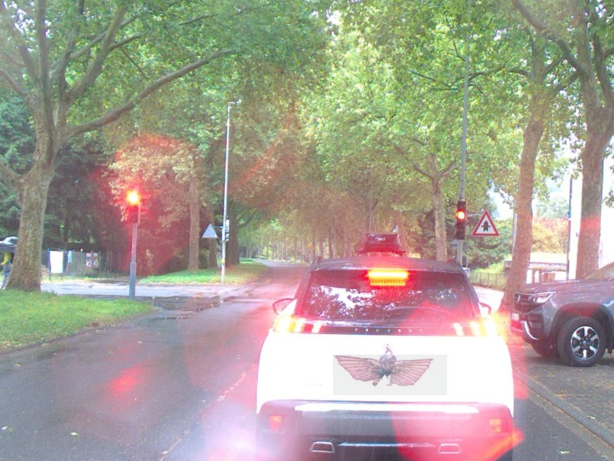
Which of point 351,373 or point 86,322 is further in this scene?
point 86,322

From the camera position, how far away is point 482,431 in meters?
6.10

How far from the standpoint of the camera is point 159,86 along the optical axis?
31.4m

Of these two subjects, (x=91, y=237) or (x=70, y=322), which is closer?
(x=70, y=322)

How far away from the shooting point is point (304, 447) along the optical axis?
621 cm

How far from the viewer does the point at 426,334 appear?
609cm

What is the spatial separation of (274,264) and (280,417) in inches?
36.9

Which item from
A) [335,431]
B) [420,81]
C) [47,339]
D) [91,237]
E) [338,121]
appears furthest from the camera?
[91,237]

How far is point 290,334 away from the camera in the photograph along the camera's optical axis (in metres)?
6.26

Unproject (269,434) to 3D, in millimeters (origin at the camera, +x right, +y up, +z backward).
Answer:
(-241, -1243, -6208)

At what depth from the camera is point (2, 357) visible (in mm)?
14688

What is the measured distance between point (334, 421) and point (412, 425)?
491mm

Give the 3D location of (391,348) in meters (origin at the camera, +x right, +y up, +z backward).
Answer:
(0.53, -0.71, -6.09)

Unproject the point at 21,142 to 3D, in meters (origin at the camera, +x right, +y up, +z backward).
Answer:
(-16.86, 4.97, -59.77)

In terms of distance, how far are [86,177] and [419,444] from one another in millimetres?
63908

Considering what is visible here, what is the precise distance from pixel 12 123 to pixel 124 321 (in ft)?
133

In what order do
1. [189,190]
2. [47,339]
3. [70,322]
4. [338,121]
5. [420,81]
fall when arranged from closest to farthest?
[47,339]
[70,322]
[420,81]
[338,121]
[189,190]

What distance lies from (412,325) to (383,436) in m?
0.69

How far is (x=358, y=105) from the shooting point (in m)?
46.1

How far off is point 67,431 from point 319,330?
11.4 ft

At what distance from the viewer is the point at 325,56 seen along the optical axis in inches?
1295

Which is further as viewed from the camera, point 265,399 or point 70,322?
point 70,322

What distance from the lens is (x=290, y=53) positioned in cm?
2930
